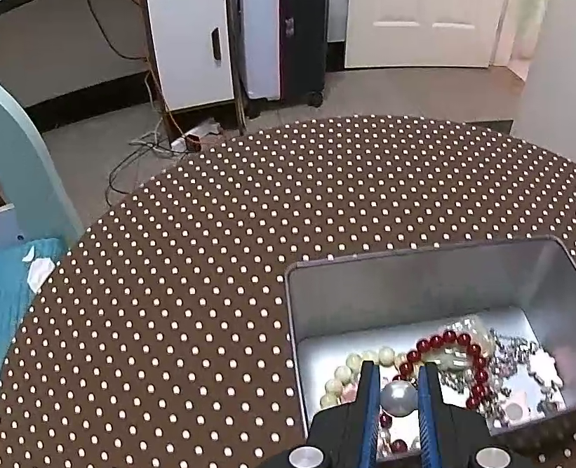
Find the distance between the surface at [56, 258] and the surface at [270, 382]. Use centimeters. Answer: 62 cm.
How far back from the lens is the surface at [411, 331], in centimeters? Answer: 24 cm.
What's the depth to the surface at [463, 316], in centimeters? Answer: 24 cm.
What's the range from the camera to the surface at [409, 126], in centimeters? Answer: 40 cm.
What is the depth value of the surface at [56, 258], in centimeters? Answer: 69 cm.
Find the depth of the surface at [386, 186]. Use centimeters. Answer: 34 cm.
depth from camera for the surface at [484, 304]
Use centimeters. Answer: 24 cm.
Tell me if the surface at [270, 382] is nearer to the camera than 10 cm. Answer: No.
